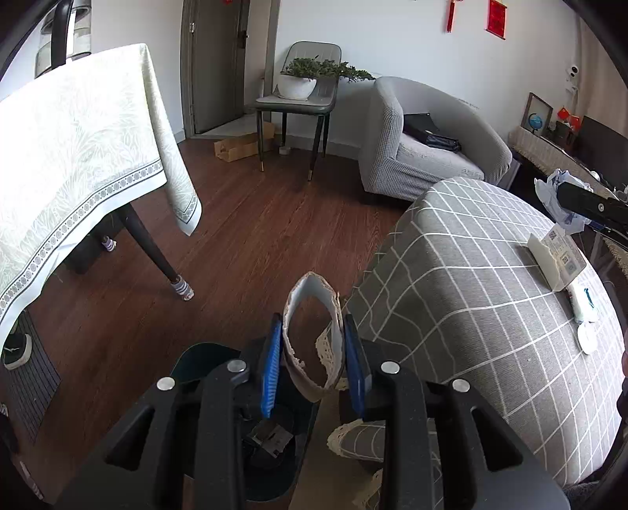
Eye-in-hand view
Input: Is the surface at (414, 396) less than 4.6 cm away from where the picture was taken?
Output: nope
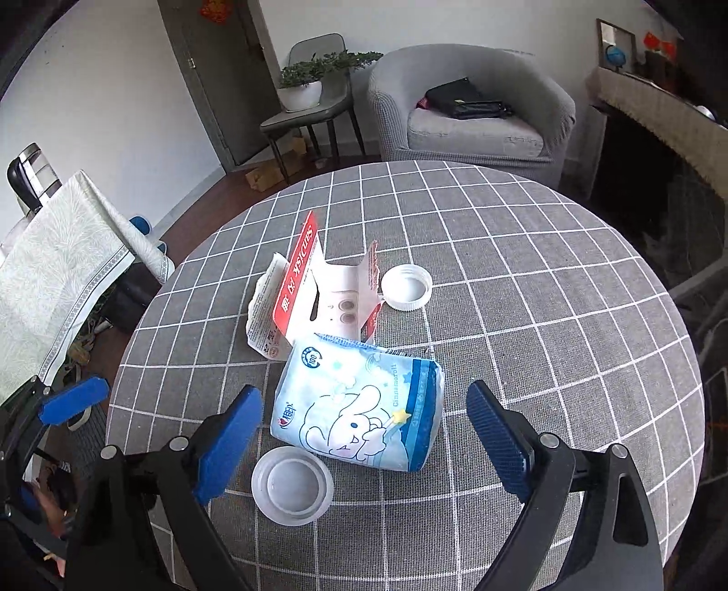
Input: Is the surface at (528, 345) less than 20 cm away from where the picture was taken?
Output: yep
